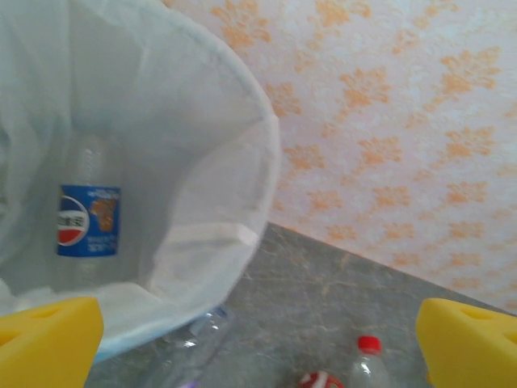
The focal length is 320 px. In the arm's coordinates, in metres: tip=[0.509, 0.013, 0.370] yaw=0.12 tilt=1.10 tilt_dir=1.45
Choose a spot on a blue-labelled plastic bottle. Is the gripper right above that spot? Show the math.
Blue-labelled plastic bottle: at (87, 220)
Going straight down, the gripper lands at: (129, 383)
Gap right in the picture ~ -0.084 m
Gap up in the picture ~ 0.141 m
Picture right, in the arm's axes = (cos(yaw), sin(yaw)) = (cos(0.12), sin(0.12)) = (0.993, 0.120)
Picture up, in the arm's axes = (-sin(yaw), cos(yaw)) = (-0.120, 0.993)
Move = gap right * picture right + gap up * picture up = -0.084 * (0.993, 0.120) + 0.141 * (-0.120, 0.993) = (-0.100, 0.130) m
Target = tip + move = (0.509, 0.013) + (-0.100, 0.130) = (0.409, 0.143) m
Length of the move = sqrt((-0.100)**2 + 0.130**2) = 0.164 m
Lined up (within 0.02 m)? 0.164 >= 0.02, so no
